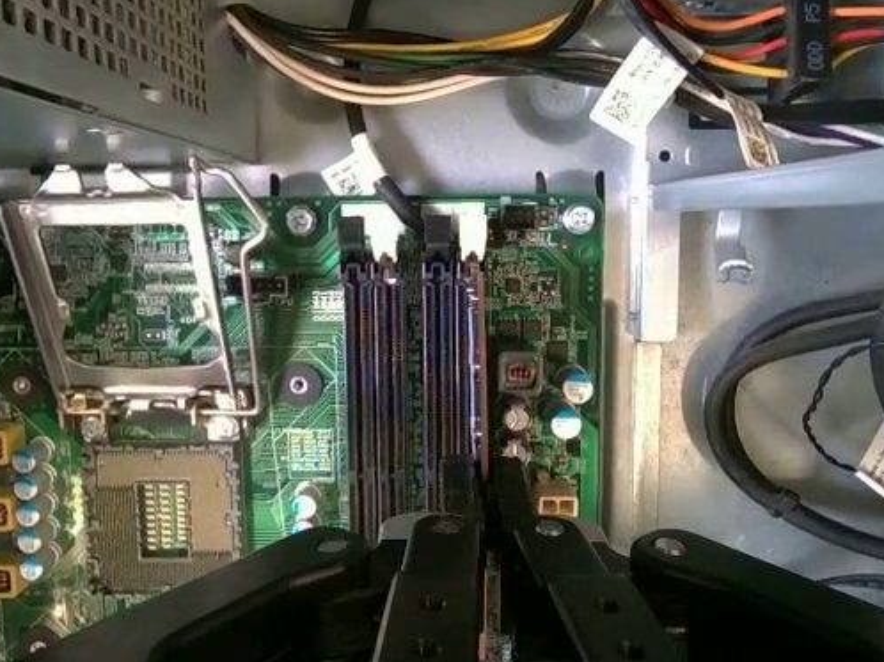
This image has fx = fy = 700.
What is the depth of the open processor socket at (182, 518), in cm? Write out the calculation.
Real size ≈ 4.0 cm
Opposite edges: (91, 520), (239, 518)
Apparent size = sqrt((239 - 91)^2 + (520 - 518)^2) = 148 px
Depth = focal length * real size / apparent size = 700 * 4.0 / 148 = 18.9 cm
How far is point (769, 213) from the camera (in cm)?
19.4
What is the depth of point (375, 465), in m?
0.18
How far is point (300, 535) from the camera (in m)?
0.12
